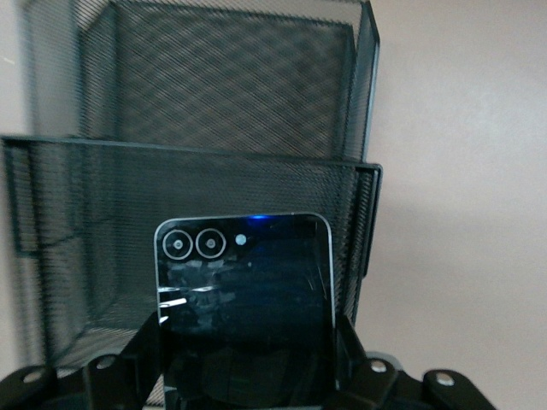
### Of the phone at (244, 291) and the point at (178, 145), which has the smaller depth?
The phone at (244, 291).

### Do you think the point at (208, 381) or the basket at (214, 128) is closer to the camera?
The point at (208, 381).

### Find the depth of the point at (227, 246). I need it in mm.
Roughly 147mm.

### Which one is deeper in the image, the point at (396, 339) or the point at (474, 81)?
The point at (396, 339).

### Please give distance of the basket at (214, 128) from the phone at (244, 291). I need it in mm.
Roughly 250mm.

### Tell me the distance from the camera to the point at (310, 131). I need it in mm.
Roughly 362mm.

### Find the depth of the point at (217, 313). I need it in mm.
Roughly 146mm.

